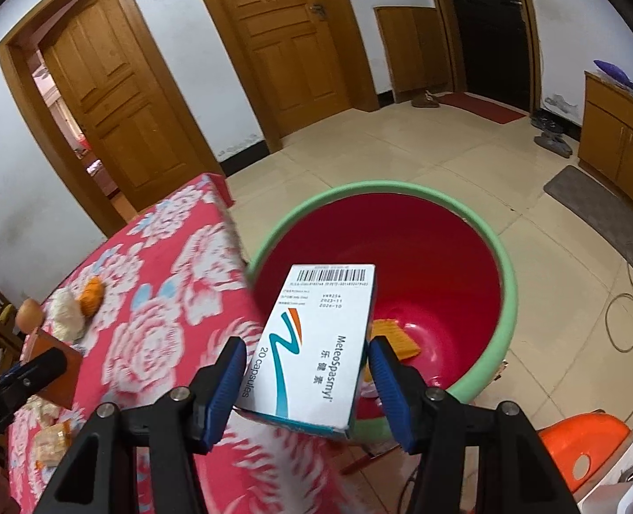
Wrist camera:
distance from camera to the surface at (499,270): 6.7 in.
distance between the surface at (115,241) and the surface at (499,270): 20.9 in.
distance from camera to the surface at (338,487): 4.0 in.
